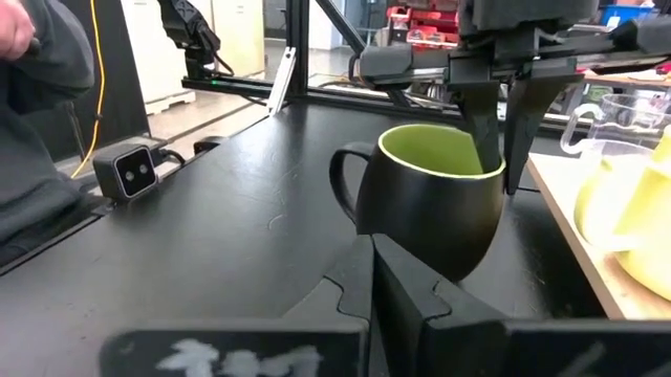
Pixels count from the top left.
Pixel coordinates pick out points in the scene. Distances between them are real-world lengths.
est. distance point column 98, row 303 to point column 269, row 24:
4259 millimetres.
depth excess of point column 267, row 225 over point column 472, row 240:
114 millimetres.
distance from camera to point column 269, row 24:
3944 millimetres.
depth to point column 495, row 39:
190 millimetres.
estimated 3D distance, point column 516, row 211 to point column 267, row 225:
257 millimetres.
